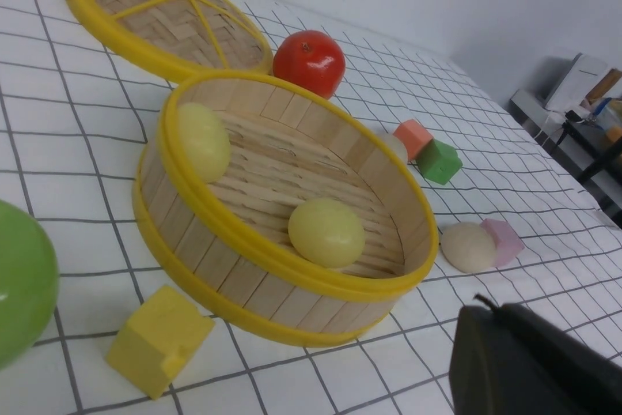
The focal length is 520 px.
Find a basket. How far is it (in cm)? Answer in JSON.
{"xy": [307, 154], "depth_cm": 45.4}
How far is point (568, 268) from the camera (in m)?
0.62
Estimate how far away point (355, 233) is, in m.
0.35
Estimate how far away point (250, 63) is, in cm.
51.9
